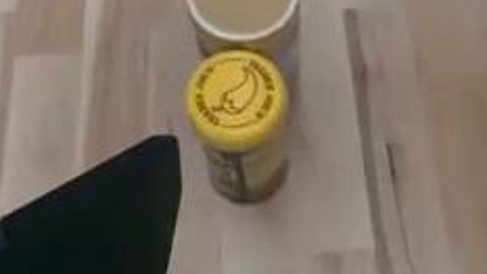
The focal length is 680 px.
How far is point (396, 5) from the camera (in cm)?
48.2
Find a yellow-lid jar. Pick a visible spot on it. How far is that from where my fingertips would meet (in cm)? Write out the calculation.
Where the fingertips would meet: at (400, 173), depth ≈ 10.9 cm
Yellow-lid jar: at (235, 88), depth ≈ 32.5 cm
Ahead = object depth − fingertip depth = 32.5 − 10.9 = 21.6 cm
Right of the fingertips ≈ -5.8 cm
Down from the fingertips ≈ -0.4 cm
Distance = √(ahead² + right² + down²) = √(21.6² + (-5.8)² + (-0.4)²) = 22.4 cm
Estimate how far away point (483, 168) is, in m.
0.428
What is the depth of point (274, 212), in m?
0.410
